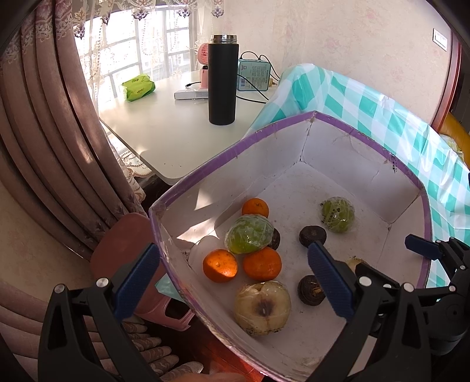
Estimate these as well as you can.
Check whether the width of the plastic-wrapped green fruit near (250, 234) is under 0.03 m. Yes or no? no
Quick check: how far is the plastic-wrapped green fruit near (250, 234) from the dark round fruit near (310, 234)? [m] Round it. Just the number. 0.09
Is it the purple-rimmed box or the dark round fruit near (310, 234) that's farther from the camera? purple-rimmed box
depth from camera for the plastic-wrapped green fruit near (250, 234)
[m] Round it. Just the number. 0.20
